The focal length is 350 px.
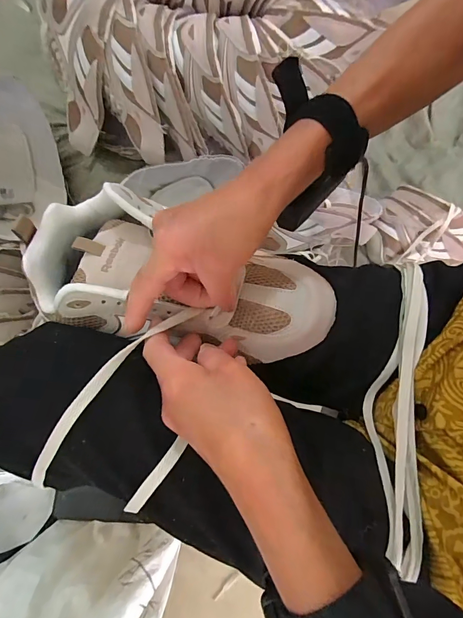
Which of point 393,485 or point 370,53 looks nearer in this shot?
point 370,53

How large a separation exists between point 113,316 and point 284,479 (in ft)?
0.552

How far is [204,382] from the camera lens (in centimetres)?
19.2

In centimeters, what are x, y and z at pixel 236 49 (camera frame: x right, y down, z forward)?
(0.6, -33.5, 45.6)

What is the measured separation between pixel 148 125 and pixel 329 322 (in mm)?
393

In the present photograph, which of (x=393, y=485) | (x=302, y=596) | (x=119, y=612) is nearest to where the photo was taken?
(x=302, y=596)

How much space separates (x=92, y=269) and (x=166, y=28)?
0.374 m

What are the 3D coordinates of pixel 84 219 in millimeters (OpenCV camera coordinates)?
(-128, -77, 307)

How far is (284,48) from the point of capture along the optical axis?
0.464 meters

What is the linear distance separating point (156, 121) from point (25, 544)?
2.067ft

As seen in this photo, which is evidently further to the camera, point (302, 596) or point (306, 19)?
point (306, 19)

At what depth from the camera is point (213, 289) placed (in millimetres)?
237

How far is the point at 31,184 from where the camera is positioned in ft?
2.043

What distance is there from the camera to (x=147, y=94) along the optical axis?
47.9cm

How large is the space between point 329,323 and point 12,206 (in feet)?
2.001

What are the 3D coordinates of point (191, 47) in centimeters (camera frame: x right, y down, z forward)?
(-5.2, -33.6, 45.4)

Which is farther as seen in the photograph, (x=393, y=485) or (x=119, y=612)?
(x=119, y=612)

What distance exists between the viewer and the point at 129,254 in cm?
27.8

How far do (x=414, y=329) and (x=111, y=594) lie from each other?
0.473 meters

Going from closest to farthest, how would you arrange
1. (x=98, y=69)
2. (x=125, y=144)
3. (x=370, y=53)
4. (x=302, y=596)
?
(x=302, y=596) → (x=370, y=53) → (x=98, y=69) → (x=125, y=144)

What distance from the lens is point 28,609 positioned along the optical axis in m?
0.446

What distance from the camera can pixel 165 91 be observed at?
1.567ft

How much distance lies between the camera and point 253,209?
0.728ft
